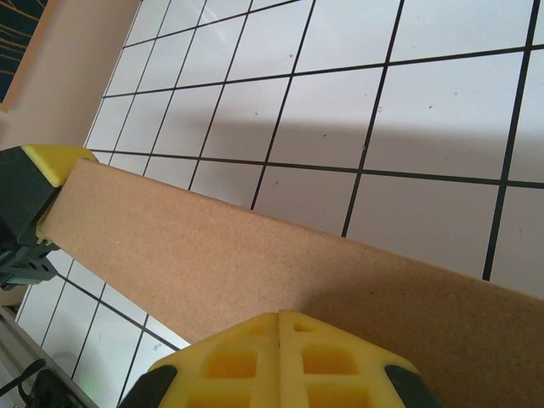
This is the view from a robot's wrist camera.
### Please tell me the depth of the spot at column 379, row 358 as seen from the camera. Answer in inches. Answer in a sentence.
The spot at column 379, row 358 appears at a camera distance of 2.6in.

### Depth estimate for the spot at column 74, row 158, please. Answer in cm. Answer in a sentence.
Relative to the camera, the spot at column 74, row 158 sits at a depth of 21.5cm.

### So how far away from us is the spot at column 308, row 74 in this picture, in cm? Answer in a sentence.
The estimated depth of the spot at column 308, row 74 from the camera is 33.8cm.

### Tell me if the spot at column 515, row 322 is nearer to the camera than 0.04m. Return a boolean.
false

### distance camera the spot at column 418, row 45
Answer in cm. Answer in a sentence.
In camera coordinates, the spot at column 418, row 45 has a depth of 27.9cm.

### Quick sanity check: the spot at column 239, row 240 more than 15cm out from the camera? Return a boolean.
false

